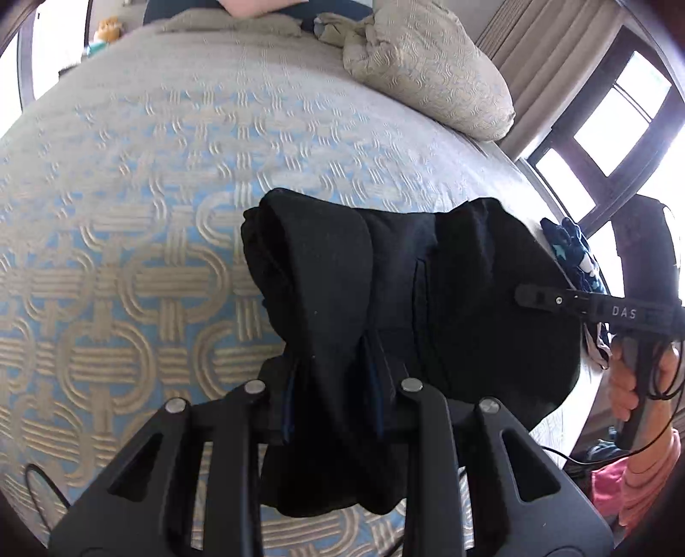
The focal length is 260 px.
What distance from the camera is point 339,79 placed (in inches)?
22.76

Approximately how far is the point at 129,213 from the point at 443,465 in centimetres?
26.5

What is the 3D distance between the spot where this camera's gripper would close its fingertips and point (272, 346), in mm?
64

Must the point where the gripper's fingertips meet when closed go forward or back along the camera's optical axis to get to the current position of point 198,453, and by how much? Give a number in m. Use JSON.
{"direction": "back", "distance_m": 0.073}

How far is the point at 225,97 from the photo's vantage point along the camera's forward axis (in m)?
0.333

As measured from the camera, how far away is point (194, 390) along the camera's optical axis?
140 mm

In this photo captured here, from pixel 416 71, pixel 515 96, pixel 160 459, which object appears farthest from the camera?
pixel 515 96

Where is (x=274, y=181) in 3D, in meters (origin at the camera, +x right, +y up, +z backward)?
(-0.061, 0.097, -0.262)

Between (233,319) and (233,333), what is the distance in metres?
0.010

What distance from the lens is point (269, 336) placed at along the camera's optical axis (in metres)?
0.180

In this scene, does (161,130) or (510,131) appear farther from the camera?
(510,131)

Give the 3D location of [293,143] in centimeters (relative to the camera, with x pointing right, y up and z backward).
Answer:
(-5.1, 17.0, -31.4)

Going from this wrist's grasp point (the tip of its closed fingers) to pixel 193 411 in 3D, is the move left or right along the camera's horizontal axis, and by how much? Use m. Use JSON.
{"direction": "left", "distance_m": 0.044}

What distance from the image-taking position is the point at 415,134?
0.518 metres

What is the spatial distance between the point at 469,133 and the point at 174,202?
3.116ft

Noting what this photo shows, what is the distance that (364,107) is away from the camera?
1.614ft

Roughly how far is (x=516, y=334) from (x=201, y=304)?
214mm

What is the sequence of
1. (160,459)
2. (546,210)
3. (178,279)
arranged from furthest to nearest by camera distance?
1. (546,210)
2. (178,279)
3. (160,459)

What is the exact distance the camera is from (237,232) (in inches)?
8.39

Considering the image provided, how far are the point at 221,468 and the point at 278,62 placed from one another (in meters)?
0.778

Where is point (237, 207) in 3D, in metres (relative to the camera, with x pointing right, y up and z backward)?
(-0.088, 0.061, -0.227)

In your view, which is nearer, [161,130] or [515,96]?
[161,130]

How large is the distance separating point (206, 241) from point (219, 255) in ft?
0.057

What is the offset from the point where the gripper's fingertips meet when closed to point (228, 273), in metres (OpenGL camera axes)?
(-0.079, 0.035, -0.061)

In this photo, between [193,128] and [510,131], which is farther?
[510,131]

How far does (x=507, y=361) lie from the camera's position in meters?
0.133

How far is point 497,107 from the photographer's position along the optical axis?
2.146 feet
